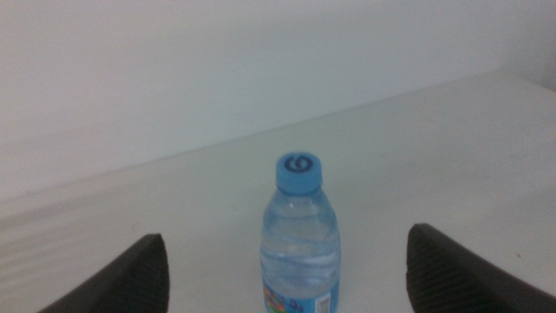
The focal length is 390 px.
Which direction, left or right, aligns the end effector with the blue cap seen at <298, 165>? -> Right.
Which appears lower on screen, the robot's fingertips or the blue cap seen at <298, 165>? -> The robot's fingertips.
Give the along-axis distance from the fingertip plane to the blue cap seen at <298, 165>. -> Around 6.4 in.
